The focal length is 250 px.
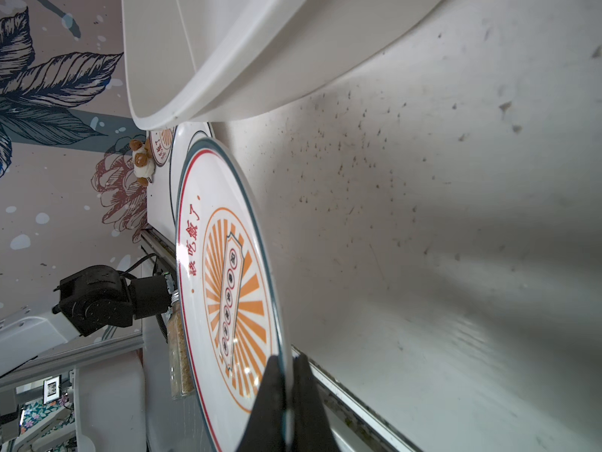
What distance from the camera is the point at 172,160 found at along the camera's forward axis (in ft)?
1.239

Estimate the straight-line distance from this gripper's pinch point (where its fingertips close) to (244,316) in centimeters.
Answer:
4.8

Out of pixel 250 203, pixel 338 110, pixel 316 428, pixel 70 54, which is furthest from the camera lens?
pixel 70 54

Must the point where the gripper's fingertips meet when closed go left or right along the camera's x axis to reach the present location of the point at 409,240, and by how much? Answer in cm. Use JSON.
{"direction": "right", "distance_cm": 6.2}

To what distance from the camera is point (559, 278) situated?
0.097m

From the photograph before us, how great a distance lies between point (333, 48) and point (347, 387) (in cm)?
18.5

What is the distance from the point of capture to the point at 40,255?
54.8cm

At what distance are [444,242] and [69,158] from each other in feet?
2.479

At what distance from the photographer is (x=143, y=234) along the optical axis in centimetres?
65.2

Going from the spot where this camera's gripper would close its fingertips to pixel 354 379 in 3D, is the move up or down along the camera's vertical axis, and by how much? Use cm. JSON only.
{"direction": "down", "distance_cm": 4.3}

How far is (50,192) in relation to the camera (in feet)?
1.777

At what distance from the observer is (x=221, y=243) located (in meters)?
0.155

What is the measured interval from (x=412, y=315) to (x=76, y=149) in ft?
2.456

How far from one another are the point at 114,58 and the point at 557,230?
0.813 m

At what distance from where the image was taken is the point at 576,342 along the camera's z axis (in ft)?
0.311

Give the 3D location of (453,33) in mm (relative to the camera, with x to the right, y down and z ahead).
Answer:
(66, -79, 114)

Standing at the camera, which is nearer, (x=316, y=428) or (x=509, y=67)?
(x=316, y=428)

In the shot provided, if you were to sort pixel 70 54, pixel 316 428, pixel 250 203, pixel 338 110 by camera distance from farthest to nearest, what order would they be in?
pixel 70 54 → pixel 338 110 → pixel 250 203 → pixel 316 428

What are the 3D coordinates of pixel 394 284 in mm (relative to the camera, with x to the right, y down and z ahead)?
(51, 30, 144)

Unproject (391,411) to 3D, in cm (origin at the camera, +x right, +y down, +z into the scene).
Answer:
(5.1, 9.9, 15.0)

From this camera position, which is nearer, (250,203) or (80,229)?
(250,203)

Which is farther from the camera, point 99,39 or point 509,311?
point 99,39

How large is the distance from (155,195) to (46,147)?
0.259 meters

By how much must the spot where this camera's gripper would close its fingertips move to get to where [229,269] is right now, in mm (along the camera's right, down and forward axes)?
(-36, -25, 54)

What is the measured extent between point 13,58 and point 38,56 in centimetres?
3.9

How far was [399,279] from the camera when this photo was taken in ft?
0.464

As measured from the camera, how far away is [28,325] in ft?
1.004
